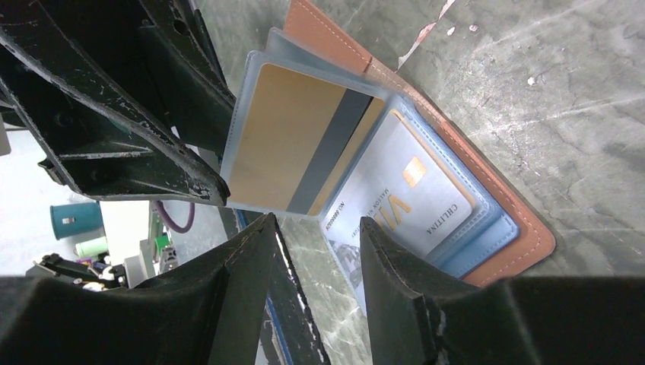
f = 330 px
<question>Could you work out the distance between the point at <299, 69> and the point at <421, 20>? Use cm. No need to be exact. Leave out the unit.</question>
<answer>5</answer>
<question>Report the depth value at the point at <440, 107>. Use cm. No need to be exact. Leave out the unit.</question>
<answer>13</answer>
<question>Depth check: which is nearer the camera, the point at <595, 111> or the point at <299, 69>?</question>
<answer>point at <595, 111></answer>
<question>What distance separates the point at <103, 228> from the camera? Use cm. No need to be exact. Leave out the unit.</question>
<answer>232</answer>
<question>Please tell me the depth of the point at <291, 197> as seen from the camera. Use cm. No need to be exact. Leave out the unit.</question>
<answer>17</answer>
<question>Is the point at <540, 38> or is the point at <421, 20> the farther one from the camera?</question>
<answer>point at <421, 20></answer>
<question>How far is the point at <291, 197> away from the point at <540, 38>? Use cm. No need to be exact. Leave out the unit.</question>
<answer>12</answer>
